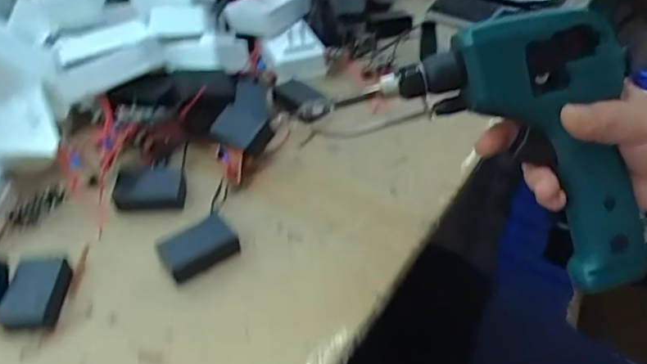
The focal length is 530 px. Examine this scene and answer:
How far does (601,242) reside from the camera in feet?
1.007

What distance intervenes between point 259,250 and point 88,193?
0.146 metres

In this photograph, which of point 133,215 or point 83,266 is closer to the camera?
point 83,266

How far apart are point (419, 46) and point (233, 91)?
0.207 metres

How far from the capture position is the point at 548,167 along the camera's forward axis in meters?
0.303

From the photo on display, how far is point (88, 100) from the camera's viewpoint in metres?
0.449

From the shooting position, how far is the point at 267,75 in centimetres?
51.9

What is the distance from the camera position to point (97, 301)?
340 millimetres

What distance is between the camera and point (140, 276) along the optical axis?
354mm

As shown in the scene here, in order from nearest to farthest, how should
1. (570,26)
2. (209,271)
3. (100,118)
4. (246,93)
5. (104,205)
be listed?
(570,26) → (209,271) → (104,205) → (100,118) → (246,93)

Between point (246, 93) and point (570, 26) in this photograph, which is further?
point (246, 93)

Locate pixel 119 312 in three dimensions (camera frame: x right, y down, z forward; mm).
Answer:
(-126, 81, 331)

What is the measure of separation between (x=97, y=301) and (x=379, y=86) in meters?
0.223

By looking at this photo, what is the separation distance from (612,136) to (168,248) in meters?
0.275

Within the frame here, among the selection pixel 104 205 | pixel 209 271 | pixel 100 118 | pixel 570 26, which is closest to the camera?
pixel 570 26

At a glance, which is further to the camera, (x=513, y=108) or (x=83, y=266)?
(x=83, y=266)

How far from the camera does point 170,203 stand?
0.394m

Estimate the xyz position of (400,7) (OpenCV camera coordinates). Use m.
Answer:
(0.093, -0.212, 0.636)

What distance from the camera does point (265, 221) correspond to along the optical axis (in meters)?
0.379

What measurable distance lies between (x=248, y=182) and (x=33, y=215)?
0.152m

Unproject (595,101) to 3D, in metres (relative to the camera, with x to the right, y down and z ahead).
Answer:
(0.149, -0.044, 0.285)

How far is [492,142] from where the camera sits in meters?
0.309

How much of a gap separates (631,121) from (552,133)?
0.039m
